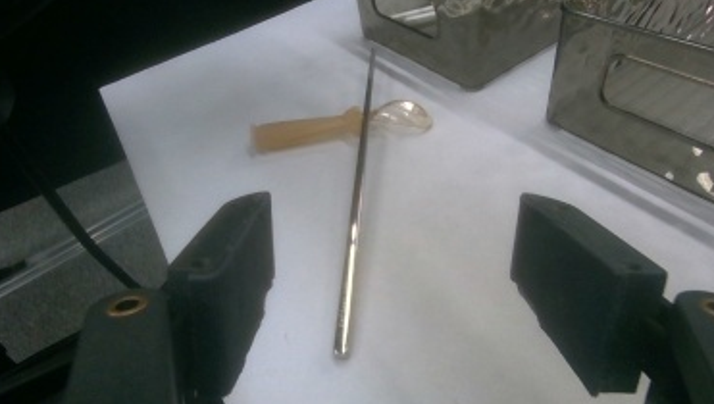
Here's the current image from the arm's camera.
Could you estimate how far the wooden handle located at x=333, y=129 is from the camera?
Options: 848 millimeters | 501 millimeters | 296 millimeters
296 millimeters
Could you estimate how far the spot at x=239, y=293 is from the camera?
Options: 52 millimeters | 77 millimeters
77 millimeters
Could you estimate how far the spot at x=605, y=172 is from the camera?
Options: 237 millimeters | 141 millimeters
237 millimeters
